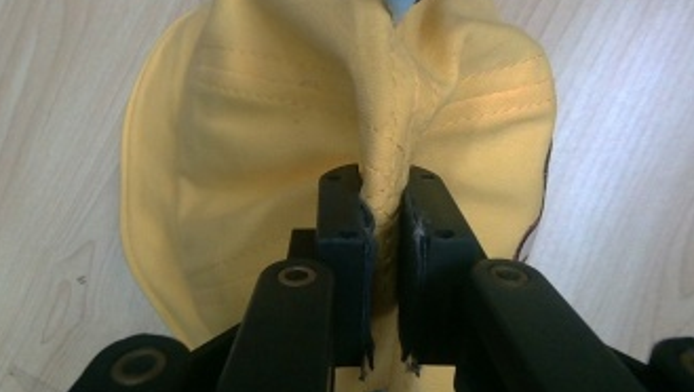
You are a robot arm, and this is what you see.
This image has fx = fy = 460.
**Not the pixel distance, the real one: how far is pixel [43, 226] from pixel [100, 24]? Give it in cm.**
11.4

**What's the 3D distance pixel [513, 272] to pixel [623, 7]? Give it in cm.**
21.6

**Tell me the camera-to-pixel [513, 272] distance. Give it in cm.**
7.4

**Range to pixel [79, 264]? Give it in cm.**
24.0

